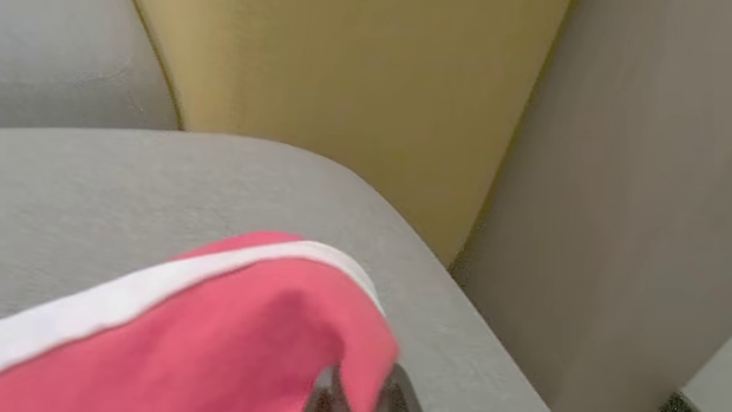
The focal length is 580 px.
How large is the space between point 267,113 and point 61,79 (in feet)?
0.53

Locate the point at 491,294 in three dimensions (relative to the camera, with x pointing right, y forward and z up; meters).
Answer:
(0.158, 0.730, -0.111)

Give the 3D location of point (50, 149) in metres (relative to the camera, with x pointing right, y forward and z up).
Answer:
(-0.161, 0.306, 0.028)

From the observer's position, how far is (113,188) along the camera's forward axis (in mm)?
289

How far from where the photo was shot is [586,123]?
1.866ft

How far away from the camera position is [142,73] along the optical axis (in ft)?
1.72

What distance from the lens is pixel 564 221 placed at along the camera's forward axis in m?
0.61

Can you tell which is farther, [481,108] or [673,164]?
[481,108]

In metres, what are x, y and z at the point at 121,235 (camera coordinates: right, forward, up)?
(-0.108, 0.258, -0.013)

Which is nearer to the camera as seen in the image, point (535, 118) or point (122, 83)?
point (122, 83)

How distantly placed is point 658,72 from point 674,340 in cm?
33.2

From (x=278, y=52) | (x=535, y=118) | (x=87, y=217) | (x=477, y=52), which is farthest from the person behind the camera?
(x=535, y=118)

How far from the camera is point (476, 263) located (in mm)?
747

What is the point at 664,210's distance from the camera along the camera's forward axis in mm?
515

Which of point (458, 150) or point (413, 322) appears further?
point (458, 150)

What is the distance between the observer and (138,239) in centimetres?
25.9

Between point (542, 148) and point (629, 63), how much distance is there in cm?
12.1

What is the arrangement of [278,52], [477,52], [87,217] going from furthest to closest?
[477,52] → [278,52] → [87,217]

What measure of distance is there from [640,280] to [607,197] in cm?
8.3

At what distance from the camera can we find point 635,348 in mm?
643

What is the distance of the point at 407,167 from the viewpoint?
572 mm

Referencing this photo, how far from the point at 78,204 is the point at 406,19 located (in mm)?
302
